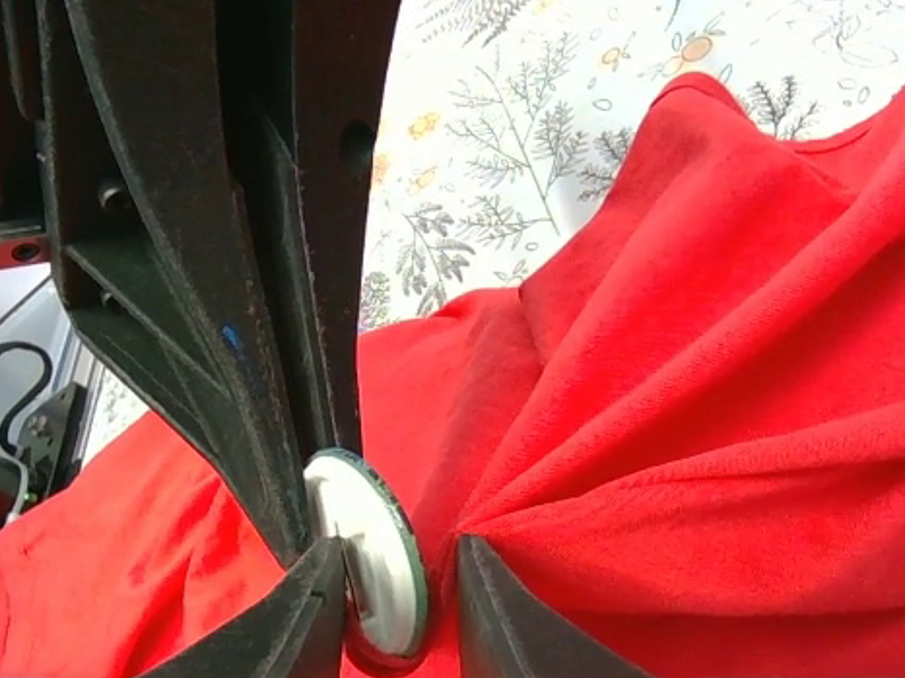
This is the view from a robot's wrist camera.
The red cloth at (803, 298) lies roughly 111mm from the fingertips.
